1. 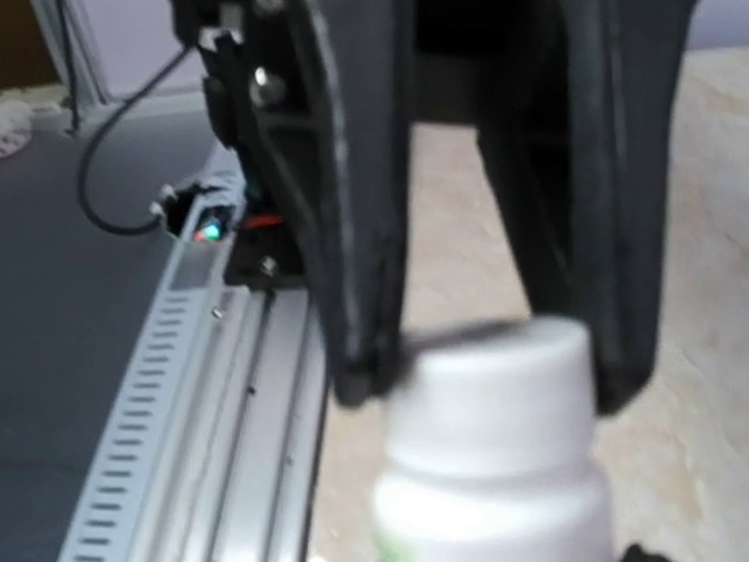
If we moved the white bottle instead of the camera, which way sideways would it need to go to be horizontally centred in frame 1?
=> Left
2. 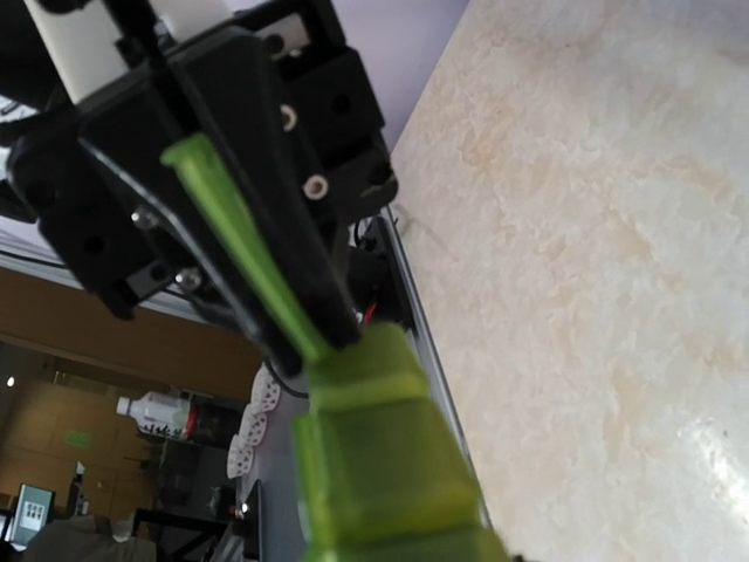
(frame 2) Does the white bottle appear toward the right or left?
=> Left
